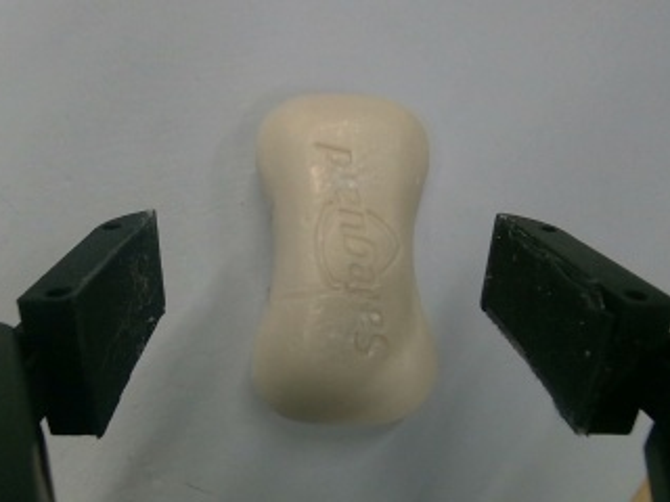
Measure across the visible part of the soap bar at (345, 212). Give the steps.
Physical span ≈ 9.1 cm
Edges: (345, 95), (345, 421)
Span in pixels = 421 - 95 = 326 px
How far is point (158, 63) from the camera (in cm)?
15.6
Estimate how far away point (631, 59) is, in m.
0.17
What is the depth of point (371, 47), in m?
0.16
